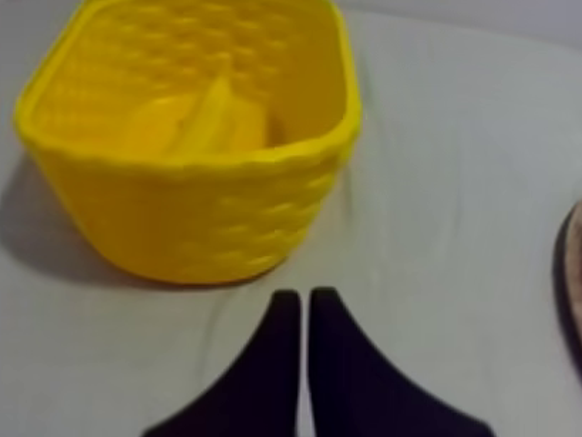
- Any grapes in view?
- No.
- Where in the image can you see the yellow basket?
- column 205, row 215
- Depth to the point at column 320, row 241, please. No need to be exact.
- Around 39 centimetres.
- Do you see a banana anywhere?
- Yes.
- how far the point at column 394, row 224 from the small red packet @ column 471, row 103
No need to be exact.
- This image doesn't seem to have a small red packet in it.
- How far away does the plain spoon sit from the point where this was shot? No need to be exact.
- I'd need a view that shows the plain spoon, and this one doesn't.
